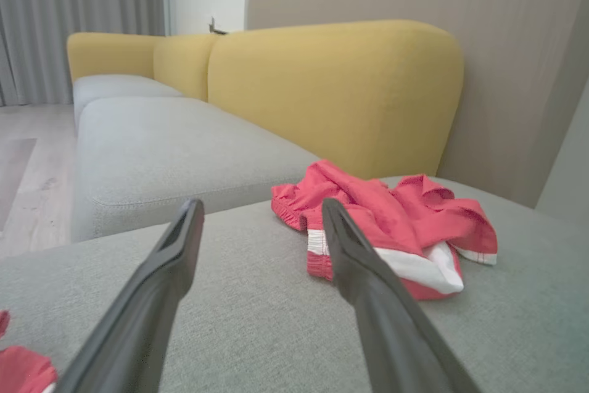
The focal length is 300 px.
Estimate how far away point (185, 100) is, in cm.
140.8
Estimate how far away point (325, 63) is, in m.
0.81
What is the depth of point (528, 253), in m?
0.35
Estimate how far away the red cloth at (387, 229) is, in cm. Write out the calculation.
Real size ≈ 24.8 cm
Edge pixels: (271, 204), (496, 253)
Apparent size = √((496 - 271)² + (253 - 204)²) = 230 px
Depth = focal length × real size / apparent size = 300 × 24.8 / 230 = 32.3 cm
